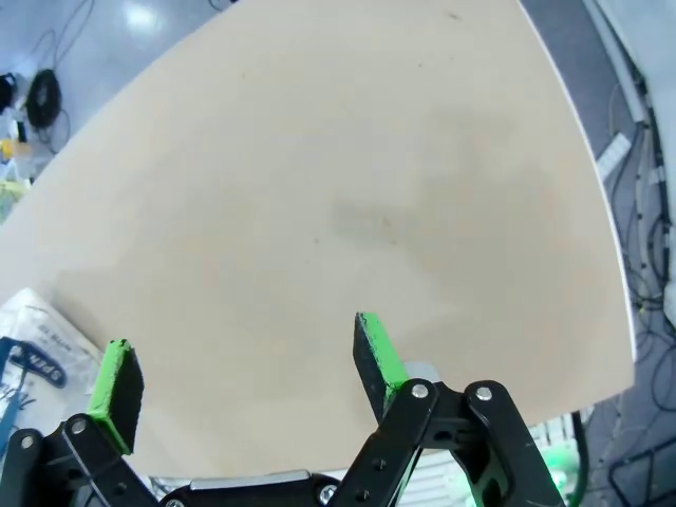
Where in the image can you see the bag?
(32,338)

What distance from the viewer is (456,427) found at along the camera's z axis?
0.092m
